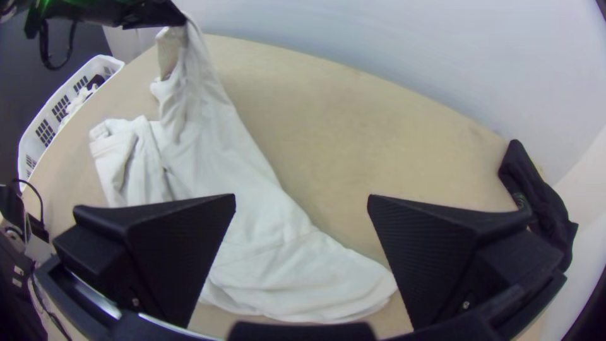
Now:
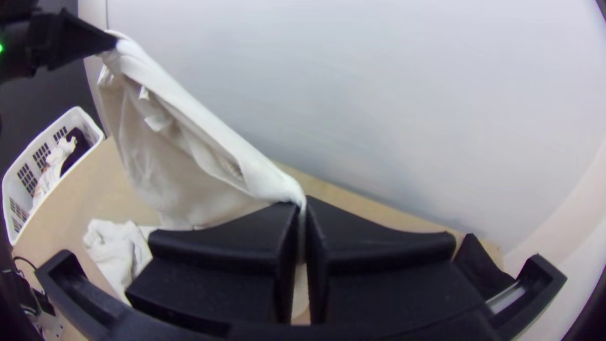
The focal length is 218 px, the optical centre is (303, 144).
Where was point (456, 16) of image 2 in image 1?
out of view
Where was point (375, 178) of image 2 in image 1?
[410, 67]
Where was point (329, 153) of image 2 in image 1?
[359, 40]
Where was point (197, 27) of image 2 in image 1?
out of view
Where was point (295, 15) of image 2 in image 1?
out of view
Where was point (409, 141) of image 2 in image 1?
[440, 23]
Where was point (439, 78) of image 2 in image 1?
out of view
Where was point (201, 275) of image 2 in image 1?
on the gripper
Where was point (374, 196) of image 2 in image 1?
[411, 90]
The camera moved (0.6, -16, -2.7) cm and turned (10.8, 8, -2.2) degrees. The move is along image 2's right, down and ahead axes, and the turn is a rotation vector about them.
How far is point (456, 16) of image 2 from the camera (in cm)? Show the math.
Same point in image 1: out of view, so can't triangulate
Depth: about 25.3 cm
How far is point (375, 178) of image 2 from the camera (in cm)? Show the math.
Same point in image 1: (410, 67)
Lens distortion: too large to triangulate
Depth: about 50.4 cm
